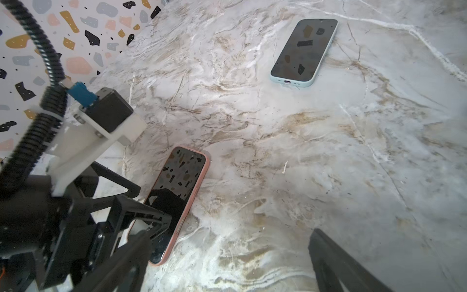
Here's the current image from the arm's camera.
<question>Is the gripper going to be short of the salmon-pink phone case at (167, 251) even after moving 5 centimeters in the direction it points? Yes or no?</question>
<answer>Yes.</answer>
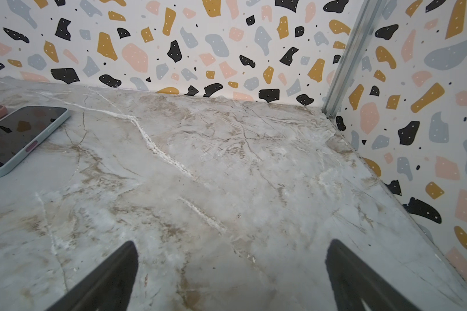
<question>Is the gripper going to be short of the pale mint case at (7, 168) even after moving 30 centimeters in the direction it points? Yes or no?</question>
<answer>No.</answer>
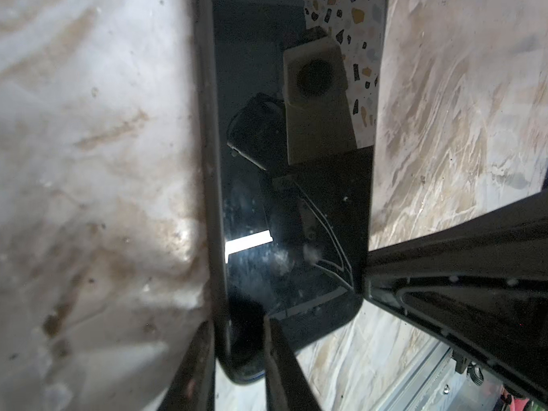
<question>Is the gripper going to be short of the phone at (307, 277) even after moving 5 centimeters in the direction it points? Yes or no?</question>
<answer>No.</answer>
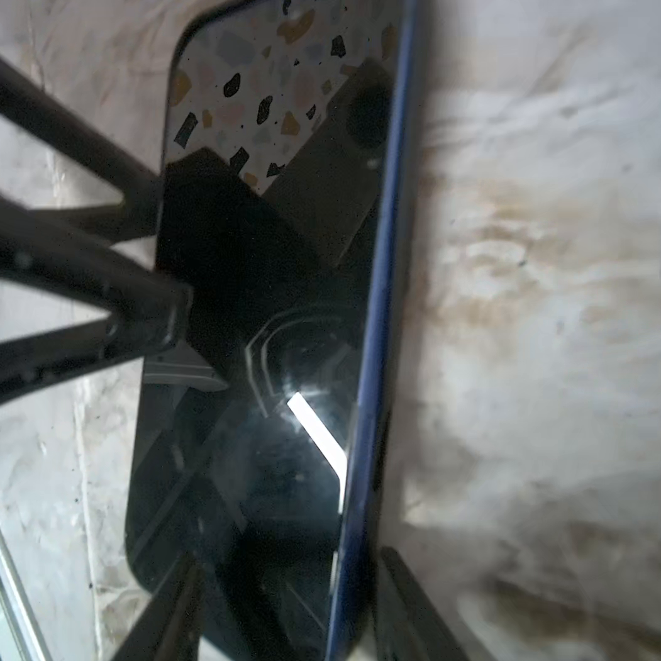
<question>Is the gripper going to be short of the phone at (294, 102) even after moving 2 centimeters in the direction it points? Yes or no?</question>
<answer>Yes.</answer>
